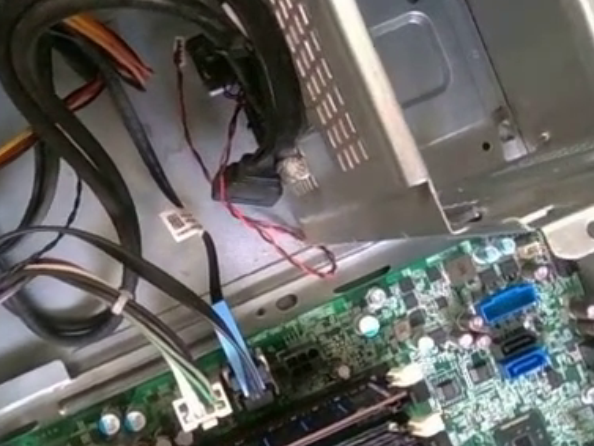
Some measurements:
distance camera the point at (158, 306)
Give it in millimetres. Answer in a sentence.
The camera is separated from the point at (158, 306) by 244 mm.
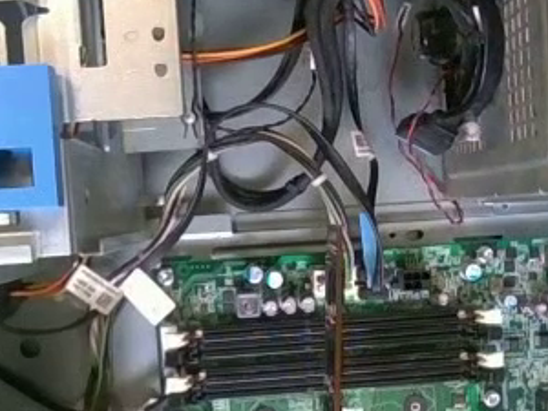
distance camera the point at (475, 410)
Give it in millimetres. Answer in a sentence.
The camera is separated from the point at (475, 410) by 353 mm.
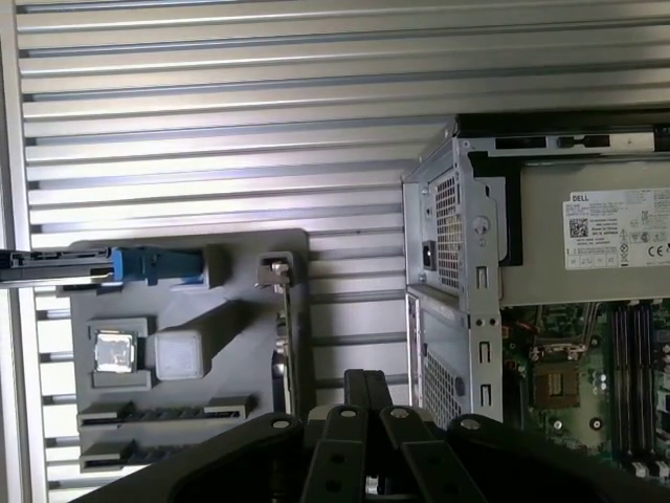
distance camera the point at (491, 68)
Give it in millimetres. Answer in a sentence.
The camera is separated from the point at (491, 68) by 373 mm.
